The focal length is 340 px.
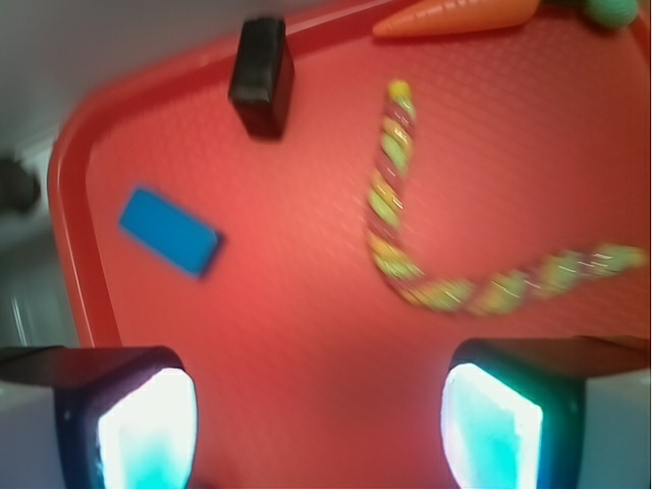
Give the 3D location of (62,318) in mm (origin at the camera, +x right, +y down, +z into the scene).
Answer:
(-171, 48, 222)

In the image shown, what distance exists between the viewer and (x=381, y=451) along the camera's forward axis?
7.42 inches

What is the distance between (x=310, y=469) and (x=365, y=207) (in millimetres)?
157

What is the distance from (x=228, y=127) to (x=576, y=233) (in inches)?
8.36

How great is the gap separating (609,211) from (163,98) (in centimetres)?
27.6

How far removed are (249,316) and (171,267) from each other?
57mm

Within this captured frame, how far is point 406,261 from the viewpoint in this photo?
0.592ft

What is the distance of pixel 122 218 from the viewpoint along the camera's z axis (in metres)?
0.199

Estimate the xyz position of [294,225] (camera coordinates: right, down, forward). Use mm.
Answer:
(-9, -14, 198)

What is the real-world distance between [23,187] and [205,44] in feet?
0.519

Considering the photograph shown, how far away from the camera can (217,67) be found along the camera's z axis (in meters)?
0.199

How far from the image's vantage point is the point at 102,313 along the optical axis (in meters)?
0.205

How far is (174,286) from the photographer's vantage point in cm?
20.4

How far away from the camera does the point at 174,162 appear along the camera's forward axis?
0.207 m

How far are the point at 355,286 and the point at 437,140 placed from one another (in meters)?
0.097

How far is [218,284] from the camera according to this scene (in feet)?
0.661

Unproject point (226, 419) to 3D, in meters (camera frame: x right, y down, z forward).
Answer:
(-0.050, 0.102, 0.199)

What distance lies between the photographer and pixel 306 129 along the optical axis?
19.9 centimetres
